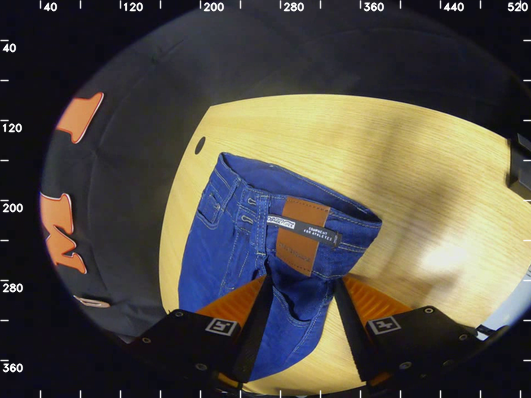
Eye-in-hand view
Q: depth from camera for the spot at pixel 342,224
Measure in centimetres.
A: 11.5
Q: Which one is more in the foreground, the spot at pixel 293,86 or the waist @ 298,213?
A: waist @ 298,213
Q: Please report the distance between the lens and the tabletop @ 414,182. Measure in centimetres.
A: 10.0
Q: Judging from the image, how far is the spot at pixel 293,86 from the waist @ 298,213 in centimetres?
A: 55.8
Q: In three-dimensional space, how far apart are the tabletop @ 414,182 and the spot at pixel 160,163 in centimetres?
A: 57.9
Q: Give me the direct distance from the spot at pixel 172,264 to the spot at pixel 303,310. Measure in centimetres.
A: 45.3
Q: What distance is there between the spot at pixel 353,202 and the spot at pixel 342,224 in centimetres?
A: 3.1
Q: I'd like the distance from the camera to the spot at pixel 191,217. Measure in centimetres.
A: 34.6
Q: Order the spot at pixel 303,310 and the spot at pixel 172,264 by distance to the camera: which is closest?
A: spot at pixel 303,310
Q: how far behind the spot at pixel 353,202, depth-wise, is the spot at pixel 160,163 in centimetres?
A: 33.0
